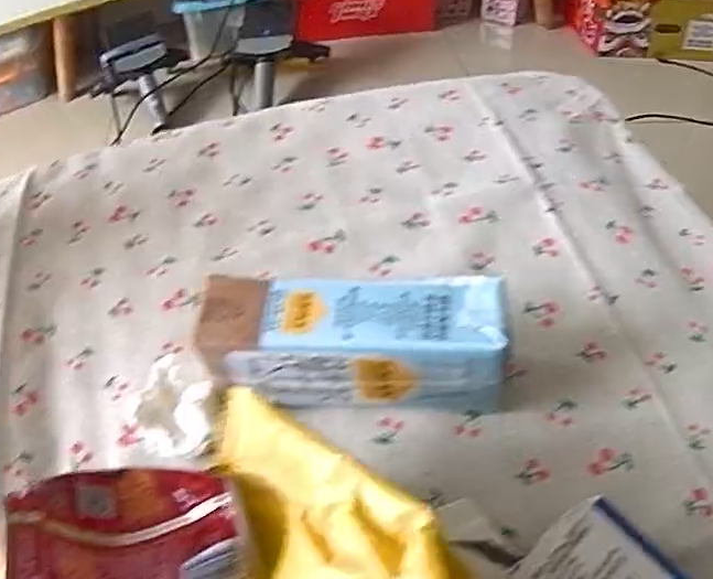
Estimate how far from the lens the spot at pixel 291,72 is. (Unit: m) It's roughly 1.102 metres from the lens.
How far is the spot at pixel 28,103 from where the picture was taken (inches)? Looks like 44.7 inches.
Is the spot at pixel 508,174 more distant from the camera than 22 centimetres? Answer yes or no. Yes.
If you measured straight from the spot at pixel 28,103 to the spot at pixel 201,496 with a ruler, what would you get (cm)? That's roughly 117.6 centimetres.
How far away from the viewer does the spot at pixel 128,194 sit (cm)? Estimated at 38.8 centimetres.
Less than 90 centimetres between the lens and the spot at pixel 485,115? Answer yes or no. Yes.
